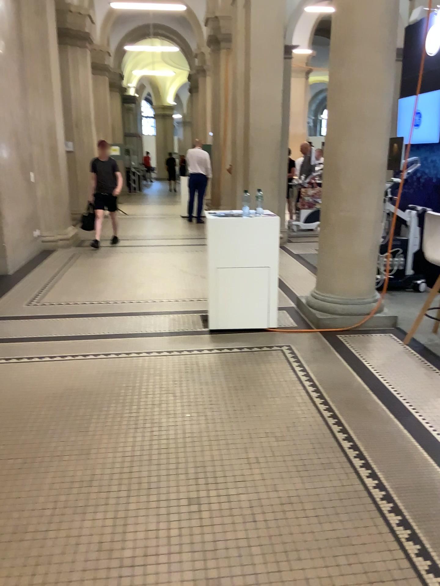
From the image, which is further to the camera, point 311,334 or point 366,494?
point 311,334

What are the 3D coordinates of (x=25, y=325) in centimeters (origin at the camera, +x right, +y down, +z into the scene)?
(-168, 33, 425)

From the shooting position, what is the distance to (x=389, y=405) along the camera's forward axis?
2930 millimetres

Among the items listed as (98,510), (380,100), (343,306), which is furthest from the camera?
(343,306)

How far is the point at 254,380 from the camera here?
3295 millimetres

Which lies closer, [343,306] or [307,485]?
[307,485]

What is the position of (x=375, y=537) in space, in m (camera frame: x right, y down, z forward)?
(0.61, 0.99, 1.92)

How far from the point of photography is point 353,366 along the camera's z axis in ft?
11.5

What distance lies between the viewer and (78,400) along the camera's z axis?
299cm

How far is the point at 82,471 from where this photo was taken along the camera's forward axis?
2320 mm

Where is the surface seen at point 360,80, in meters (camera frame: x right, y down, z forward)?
(1.12, -1.64, 3.88)

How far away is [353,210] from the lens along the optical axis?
4145mm

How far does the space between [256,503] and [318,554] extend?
1.15 ft

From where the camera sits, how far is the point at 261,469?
2344 millimetres

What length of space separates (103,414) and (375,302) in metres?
2.72

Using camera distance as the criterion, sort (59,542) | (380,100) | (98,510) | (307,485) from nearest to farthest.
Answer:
(59,542)
(98,510)
(307,485)
(380,100)

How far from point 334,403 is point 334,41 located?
9.07ft

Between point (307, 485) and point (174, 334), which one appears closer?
point (307, 485)

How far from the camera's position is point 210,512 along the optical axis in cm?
206

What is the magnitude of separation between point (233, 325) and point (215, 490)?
6.80ft

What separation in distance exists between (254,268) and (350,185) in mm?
1059

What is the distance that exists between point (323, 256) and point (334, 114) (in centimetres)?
120

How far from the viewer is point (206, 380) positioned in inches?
130
